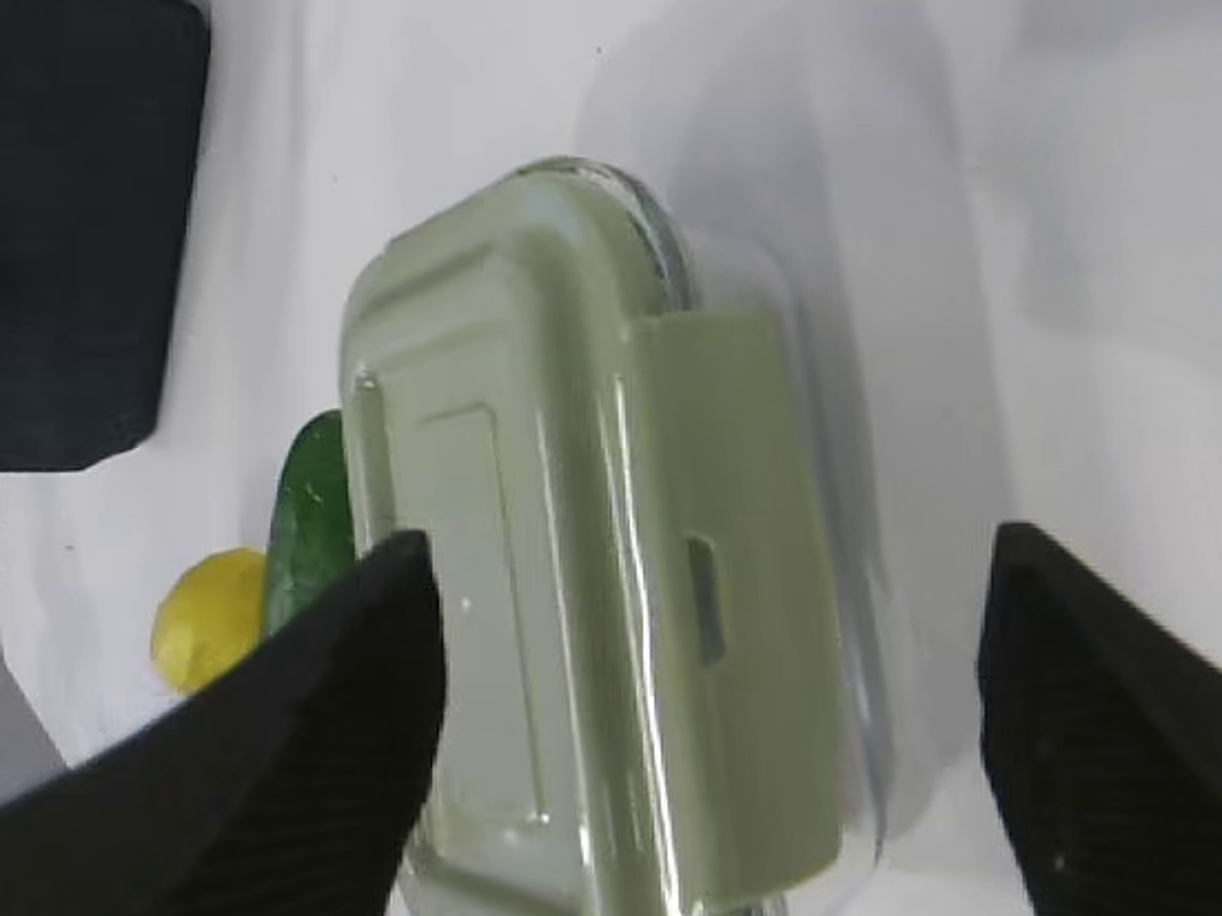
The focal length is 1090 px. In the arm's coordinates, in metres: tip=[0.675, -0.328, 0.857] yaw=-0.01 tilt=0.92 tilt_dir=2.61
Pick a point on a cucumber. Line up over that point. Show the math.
Cucumber: pixel (313, 528)
Spot straight below the gripper: (1061, 524)
Gap right in the image ≈ -0.226 m
Gap up in the image ≈ -0.023 m
Image right, in the arm's axes = (cos(yaw), sin(yaw)) = (cos(-0.01), sin(-0.01)) = (1.000, -0.010)
Image up, in the arm's axes = (-sin(yaw), cos(yaw)) = (0.010, 1.000)
Move = gap right * image right + gap up * image up = -0.226 * (1.000, -0.010) + (-0.023) * (0.010, 1.000) = (-0.226, -0.021) m
Goal = tip + move = (0.675, -0.328) + (-0.226, -0.021) = (0.449, -0.349) m
Length of the move = sqrt((-0.226)^2 + (-0.021)^2) = 0.227 m
Lined up before the move (within 0.02 m)? 0.227 >= 0.02, so no
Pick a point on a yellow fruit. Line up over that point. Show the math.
Yellow fruit: pixel (209, 617)
Spot straight below the gripper: (1061, 524)
Gap right in the image ≈ -0.325 m
Gap up in the image ≈ -0.066 m
Image right, in the arm's axes = (cos(yaw), sin(yaw)) = (cos(-0.01), sin(-0.01)) = (1.000, -0.010)
Image up, in the arm's axes = (-sin(yaw), cos(yaw)) = (0.010, 1.000)
Move = gap right * image right + gap up * image up = -0.325 * (1.000, -0.010) + (-0.066) * (0.010, 1.000) = (-0.326, -0.063) m
Goal = tip + move = (0.675, -0.328) + (-0.326, -0.063) = (0.349, -0.391) m
Length of the move = sqrt((-0.326)^2 + (-0.063)^2) = 0.332 m
Lined up before the move (within 0.02 m)? 0.332 >= 0.02, so no
